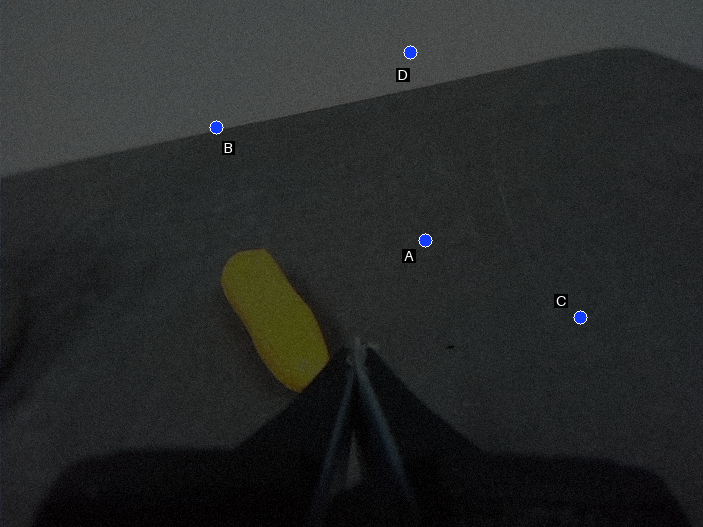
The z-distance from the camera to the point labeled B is 740 mm.
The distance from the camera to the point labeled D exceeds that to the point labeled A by 309 mm.
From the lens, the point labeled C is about 292 mm away.
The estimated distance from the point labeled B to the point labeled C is 610 mm.
